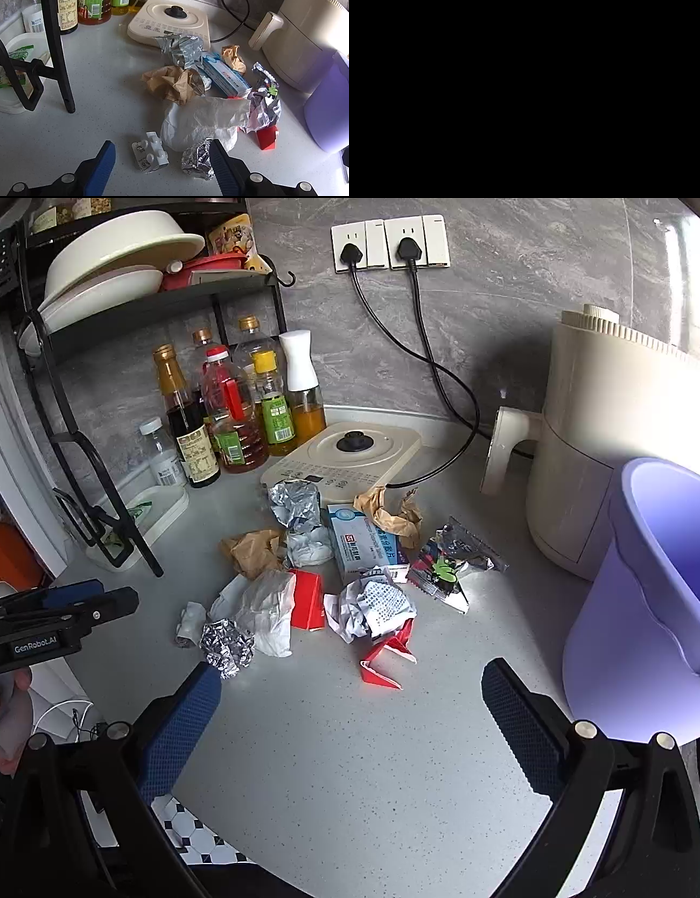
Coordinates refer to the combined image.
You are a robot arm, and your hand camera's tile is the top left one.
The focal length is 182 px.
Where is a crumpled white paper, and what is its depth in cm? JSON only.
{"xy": [202, 121], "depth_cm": 21.9}
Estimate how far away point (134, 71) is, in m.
0.297
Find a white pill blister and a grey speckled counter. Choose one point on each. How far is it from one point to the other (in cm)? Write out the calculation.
White pill blister: pixel (150, 152), depth ≈ 19.2 cm
Grey speckled counter: pixel (43, 144), depth ≈ 18.7 cm
Offset across the image ≈ 13.5 cm
Depth offset = 19.2 − 18.7 = 0.5 cm
Total distance = √(offset across the image² + depth offset²) = √(13.5² + 0.5²) = 13.5 cm
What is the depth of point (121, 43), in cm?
34.0
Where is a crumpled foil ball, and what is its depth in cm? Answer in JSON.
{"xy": [196, 159], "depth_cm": 18.1}
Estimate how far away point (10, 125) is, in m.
0.186
